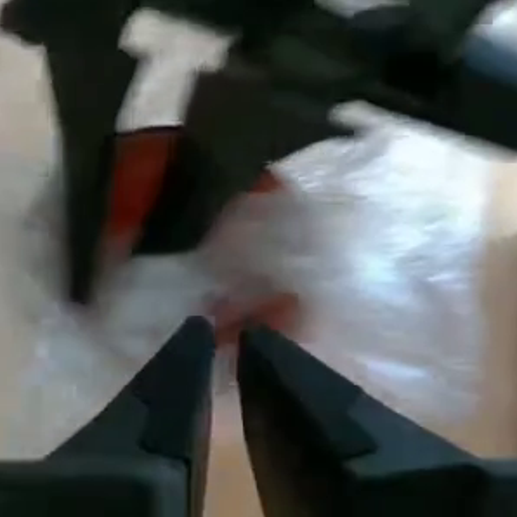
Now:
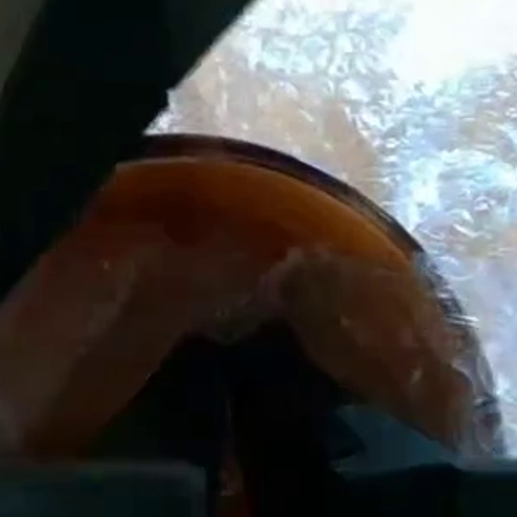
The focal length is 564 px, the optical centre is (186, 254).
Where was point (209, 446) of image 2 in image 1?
on the gripper
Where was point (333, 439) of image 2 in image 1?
on the gripper
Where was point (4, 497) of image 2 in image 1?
on the gripper
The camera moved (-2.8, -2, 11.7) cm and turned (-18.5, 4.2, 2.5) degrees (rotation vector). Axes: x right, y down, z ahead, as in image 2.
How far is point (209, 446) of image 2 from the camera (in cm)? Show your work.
In image 1: it moves with the camera, so can't triangulate
Depth by eye ≈ 6.2 cm
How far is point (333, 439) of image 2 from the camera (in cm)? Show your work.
In image 1: it moves with the camera, so can't triangulate
Depth by eye ≈ 6.2 cm
